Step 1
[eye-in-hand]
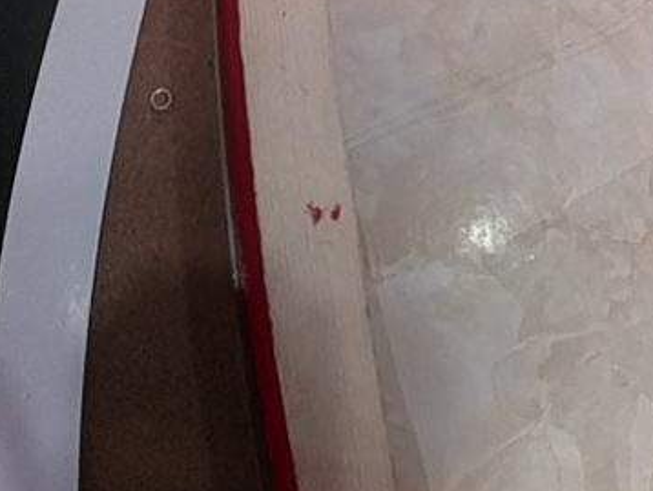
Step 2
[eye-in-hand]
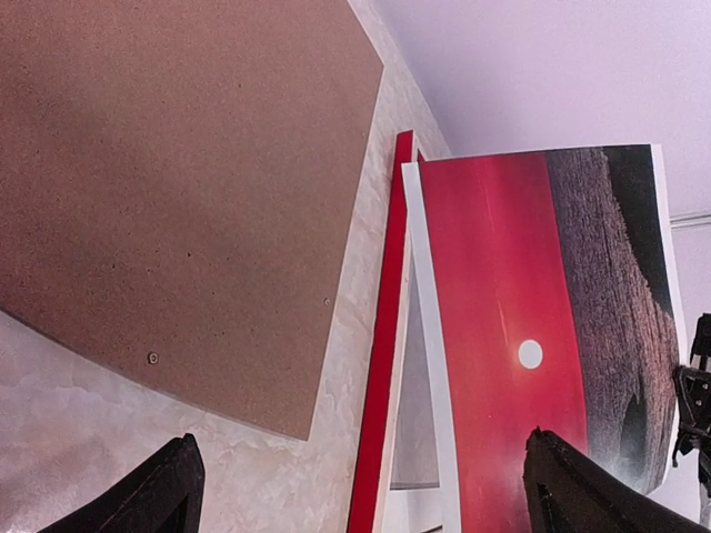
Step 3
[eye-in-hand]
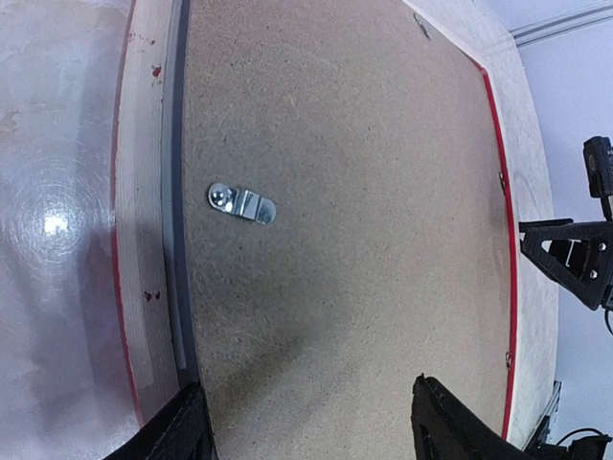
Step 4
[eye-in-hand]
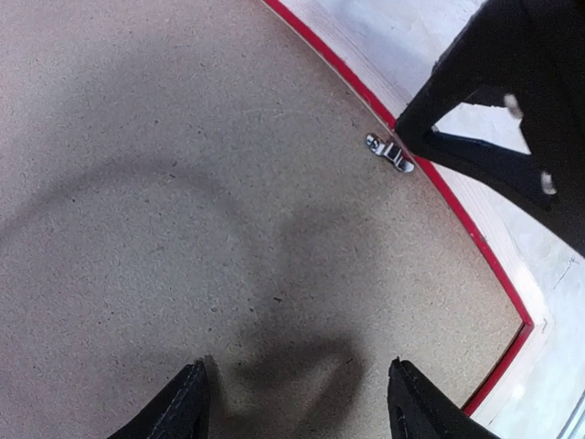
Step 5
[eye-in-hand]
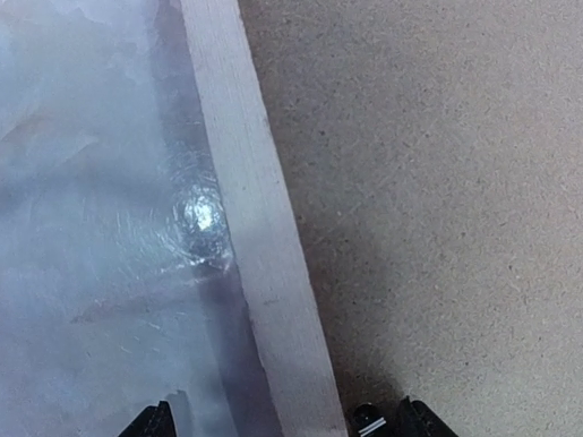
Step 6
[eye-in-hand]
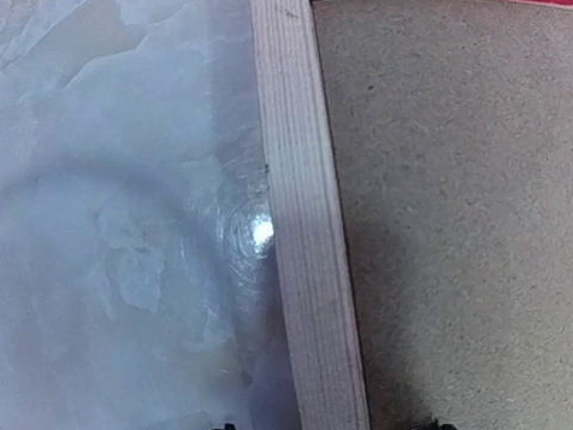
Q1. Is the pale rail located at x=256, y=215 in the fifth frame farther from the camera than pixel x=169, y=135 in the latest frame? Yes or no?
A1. no

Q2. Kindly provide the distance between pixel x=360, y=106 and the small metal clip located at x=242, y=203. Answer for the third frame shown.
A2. about 94 mm

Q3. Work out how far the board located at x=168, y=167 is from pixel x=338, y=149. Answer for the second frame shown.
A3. about 165 mm

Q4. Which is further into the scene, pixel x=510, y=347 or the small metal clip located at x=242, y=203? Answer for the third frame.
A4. pixel x=510, y=347

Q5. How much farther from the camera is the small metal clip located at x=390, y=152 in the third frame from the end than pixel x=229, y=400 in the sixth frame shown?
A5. 22 mm

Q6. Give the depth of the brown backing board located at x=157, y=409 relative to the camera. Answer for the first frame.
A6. about 101 mm

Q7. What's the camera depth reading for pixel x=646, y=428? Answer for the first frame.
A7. about 132 mm

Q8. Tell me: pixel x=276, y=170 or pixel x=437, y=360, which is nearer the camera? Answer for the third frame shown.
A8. pixel x=276, y=170

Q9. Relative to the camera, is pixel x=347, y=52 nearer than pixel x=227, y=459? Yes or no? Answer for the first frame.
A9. no

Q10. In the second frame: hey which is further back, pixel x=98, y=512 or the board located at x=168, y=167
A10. the board located at x=168, y=167

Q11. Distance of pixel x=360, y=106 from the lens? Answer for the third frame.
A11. about 178 mm

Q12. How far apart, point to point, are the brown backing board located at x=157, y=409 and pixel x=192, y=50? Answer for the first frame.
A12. about 63 mm

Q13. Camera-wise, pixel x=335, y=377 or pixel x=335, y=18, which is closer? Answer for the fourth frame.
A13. pixel x=335, y=377

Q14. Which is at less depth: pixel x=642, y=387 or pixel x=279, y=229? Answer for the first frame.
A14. pixel x=279, y=229

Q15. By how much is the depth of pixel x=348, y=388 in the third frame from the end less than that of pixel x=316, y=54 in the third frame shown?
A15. 54 mm

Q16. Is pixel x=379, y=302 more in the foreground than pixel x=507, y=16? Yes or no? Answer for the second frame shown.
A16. yes

